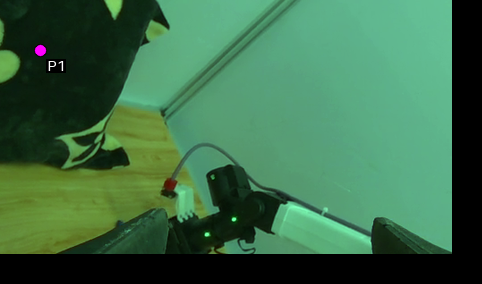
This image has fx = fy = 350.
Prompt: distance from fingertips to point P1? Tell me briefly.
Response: Around 43.3 centimetres, I'd say.

